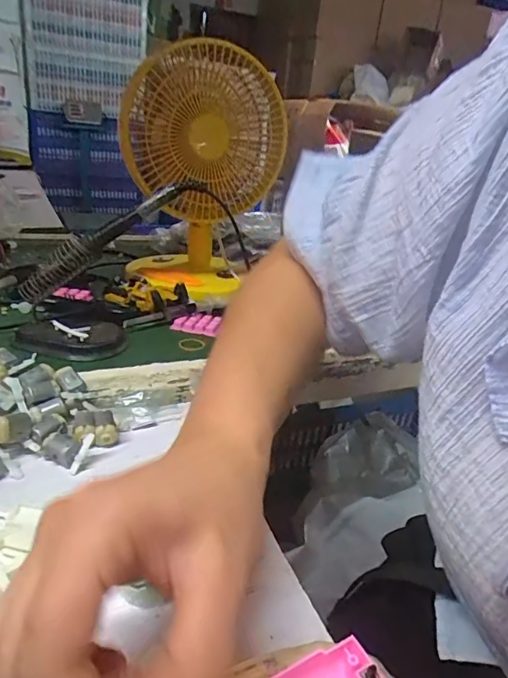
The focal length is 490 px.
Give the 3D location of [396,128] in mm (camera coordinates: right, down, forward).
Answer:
(90, -132, 309)

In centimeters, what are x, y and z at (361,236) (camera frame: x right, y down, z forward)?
(6.7, -6.4, 30.8)

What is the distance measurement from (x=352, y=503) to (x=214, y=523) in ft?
2.12

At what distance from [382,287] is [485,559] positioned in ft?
0.52

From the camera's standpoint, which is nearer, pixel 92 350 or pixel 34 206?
pixel 92 350

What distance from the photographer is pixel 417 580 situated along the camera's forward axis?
35.0 centimetres

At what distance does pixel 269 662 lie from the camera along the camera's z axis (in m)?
0.21

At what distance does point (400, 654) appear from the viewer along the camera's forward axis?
328 mm

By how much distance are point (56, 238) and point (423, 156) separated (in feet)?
2.73

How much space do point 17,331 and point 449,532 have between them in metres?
0.47

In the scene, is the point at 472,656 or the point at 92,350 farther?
the point at 92,350

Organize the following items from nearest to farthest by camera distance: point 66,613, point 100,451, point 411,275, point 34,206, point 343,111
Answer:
point 66,613, point 411,275, point 100,451, point 34,206, point 343,111

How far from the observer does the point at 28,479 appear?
0.35 metres

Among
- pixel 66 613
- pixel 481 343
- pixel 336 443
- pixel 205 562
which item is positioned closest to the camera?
pixel 66 613

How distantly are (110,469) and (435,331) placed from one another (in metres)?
0.26

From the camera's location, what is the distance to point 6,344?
0.54m

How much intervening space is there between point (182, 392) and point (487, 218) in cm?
31.7

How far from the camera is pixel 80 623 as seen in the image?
14.4 centimetres

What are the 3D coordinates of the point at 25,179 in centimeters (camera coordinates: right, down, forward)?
(-72.0, -50.2, 154.3)

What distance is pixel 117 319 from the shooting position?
1.960 ft

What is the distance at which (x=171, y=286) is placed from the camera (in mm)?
686

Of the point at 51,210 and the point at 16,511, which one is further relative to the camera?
the point at 51,210

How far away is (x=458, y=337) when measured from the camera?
0.798 feet
